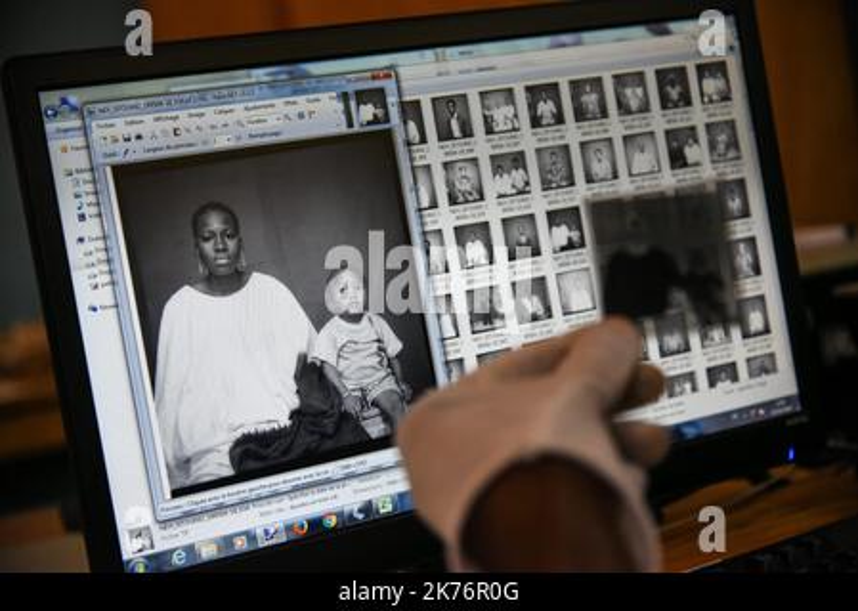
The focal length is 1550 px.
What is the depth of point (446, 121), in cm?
101.1
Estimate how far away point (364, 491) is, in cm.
97.7
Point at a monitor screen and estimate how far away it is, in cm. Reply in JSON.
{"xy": [396, 264], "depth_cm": 99.3}
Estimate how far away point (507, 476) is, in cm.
62.1
